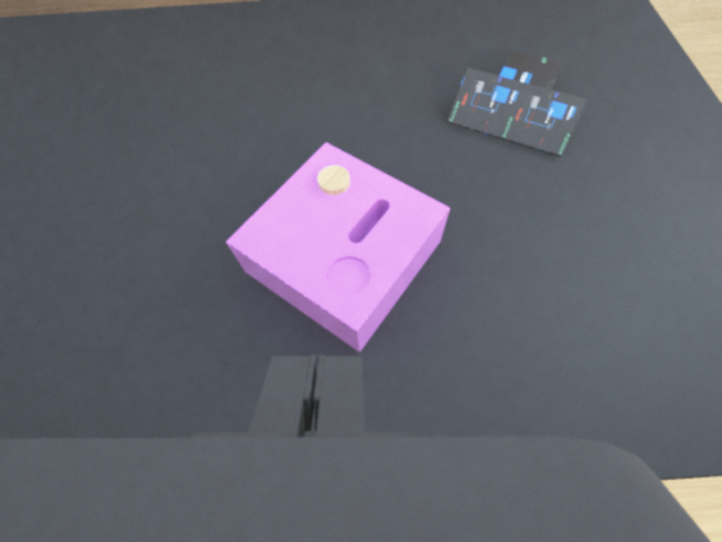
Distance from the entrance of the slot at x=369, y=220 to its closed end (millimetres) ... 32 millimeters
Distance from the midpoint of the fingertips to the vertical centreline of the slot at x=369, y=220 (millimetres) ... 205 millimeters
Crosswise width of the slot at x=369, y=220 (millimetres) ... 17 millimeters
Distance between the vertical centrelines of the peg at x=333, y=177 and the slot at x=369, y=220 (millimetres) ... 64 millimeters
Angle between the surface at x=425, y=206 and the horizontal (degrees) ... 0 degrees
